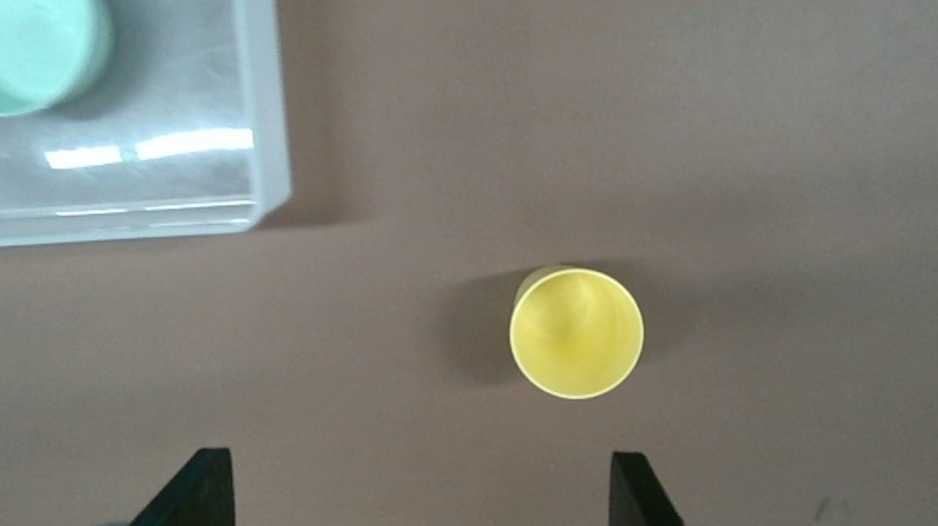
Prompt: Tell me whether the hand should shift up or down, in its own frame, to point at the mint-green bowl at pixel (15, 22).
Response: You'd move up.

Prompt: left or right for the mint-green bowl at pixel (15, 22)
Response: The answer is left.

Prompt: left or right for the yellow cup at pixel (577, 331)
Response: The answer is right.

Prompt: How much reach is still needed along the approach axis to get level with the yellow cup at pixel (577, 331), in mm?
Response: About 277 mm along the axis.

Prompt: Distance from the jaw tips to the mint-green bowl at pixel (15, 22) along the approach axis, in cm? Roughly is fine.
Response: About 28 cm, forward only.

